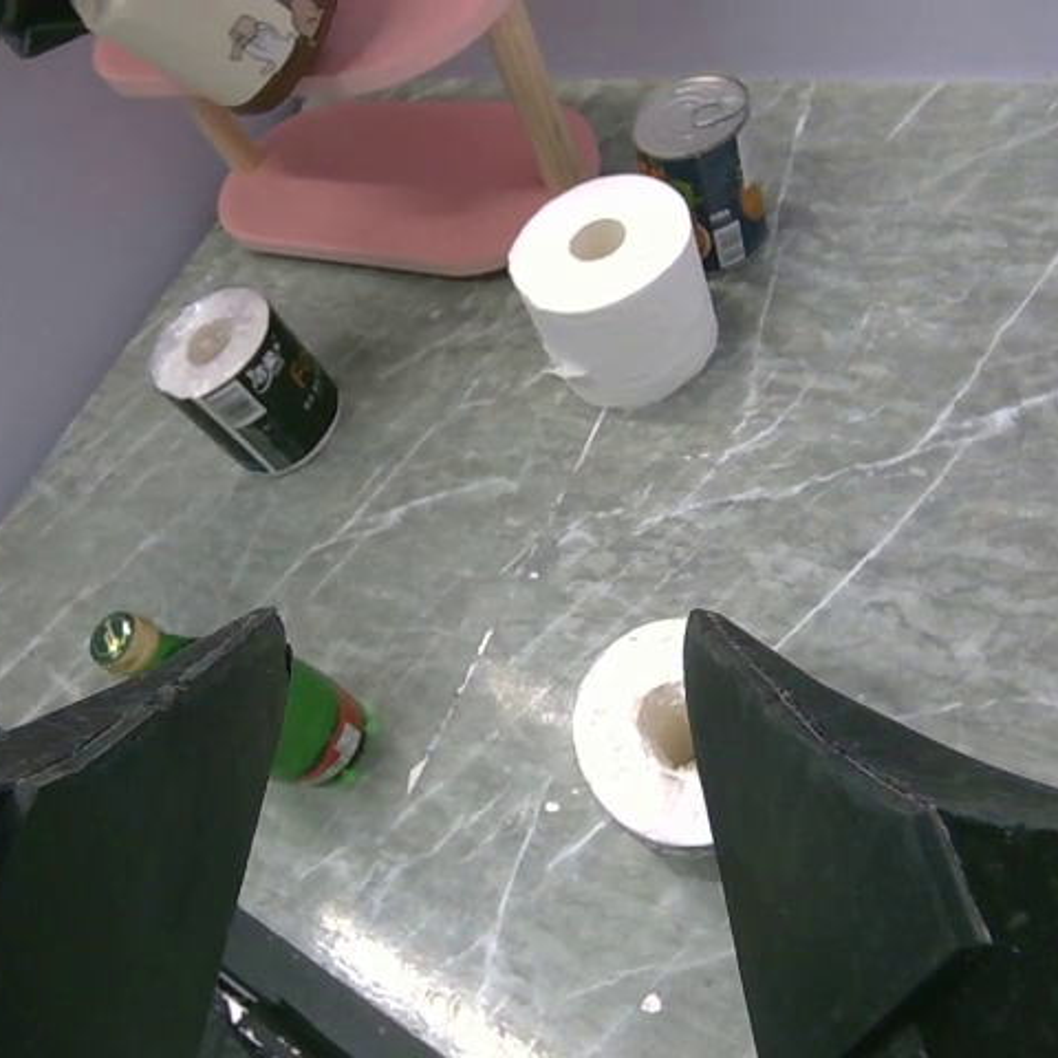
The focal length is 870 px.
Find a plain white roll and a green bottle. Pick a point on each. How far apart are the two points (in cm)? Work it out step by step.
Plain white roll: pixel (611, 289), depth ≈ 49.8 cm
Green bottle: pixel (309, 719), depth ≈ 47.8 cm
Difference in the image plane ≈ 29.6 cm
Depth difference = 49.8 - 47.8 = 2.0 cm
Straight-line distance = √(difference in the image plane² + depth difference²) = √(29.6² + 2.0²) = 29.7 cm
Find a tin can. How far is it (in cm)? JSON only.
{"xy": [699, 137], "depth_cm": 52.2}
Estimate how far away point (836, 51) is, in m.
0.64
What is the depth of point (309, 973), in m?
0.48
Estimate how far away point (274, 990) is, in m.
0.49
